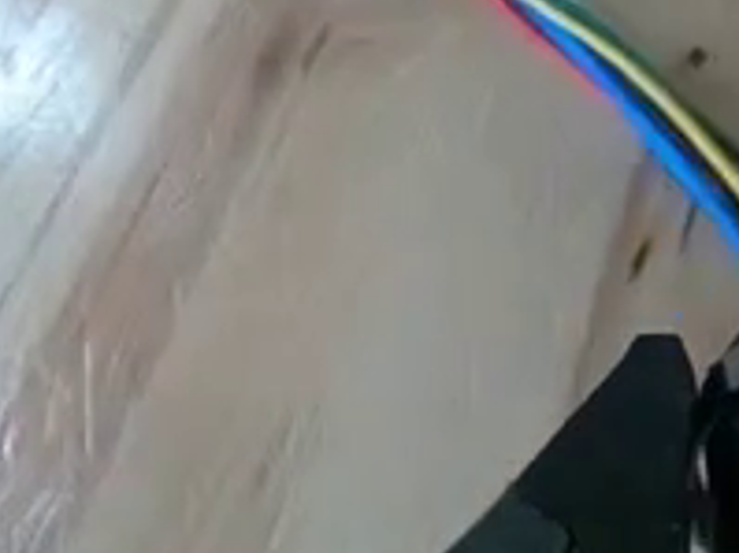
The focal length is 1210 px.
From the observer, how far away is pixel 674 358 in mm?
98

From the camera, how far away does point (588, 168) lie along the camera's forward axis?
0.224 m

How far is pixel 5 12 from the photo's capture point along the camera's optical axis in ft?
1.113

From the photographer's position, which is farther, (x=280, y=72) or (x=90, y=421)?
(x=280, y=72)

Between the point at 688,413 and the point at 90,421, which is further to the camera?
the point at 90,421

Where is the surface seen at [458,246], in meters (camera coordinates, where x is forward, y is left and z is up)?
(0.225, -0.017, 0.006)

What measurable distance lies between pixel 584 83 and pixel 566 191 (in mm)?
28

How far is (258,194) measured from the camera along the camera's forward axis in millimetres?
256

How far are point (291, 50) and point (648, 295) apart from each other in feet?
0.383

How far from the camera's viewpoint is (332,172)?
0.251 metres

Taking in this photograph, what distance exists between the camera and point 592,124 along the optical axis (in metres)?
0.230

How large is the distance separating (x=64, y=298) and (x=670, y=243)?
0.125 metres

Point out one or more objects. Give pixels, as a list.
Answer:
- cables (603, 87)

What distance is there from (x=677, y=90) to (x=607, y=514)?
0.169 metres

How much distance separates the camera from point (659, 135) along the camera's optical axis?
0.222 metres

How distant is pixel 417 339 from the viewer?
0.216m

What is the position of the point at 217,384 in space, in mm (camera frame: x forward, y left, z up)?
(229, 26, -19)
